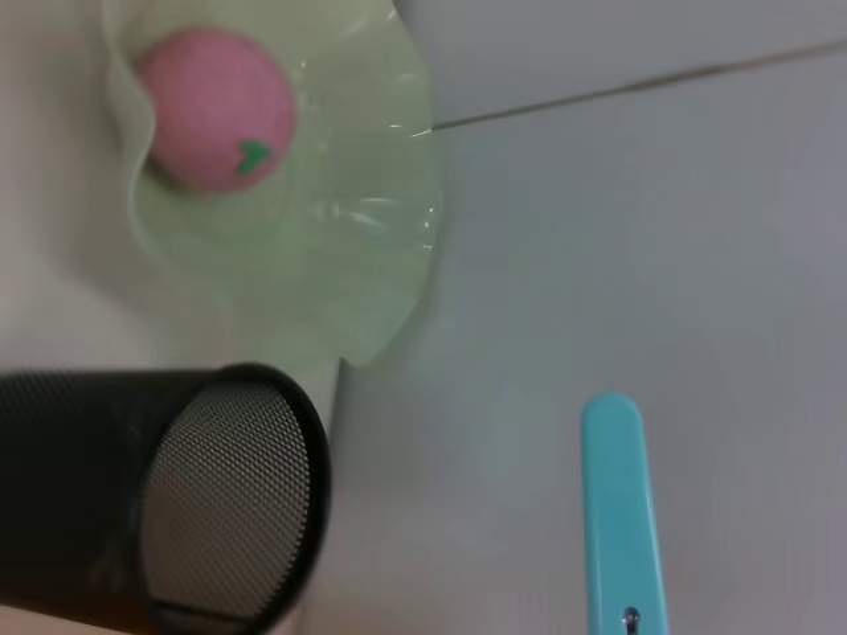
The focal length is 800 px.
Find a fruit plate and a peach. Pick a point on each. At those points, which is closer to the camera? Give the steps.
Fruit plate: pixel (346, 250), depth ≈ 41.9 cm
Peach: pixel (215, 109), depth ≈ 31.0 cm
Depths: 31.0 < 41.9
Closer: peach
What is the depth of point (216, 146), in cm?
31.6
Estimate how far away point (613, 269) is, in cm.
40.1
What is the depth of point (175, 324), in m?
0.349
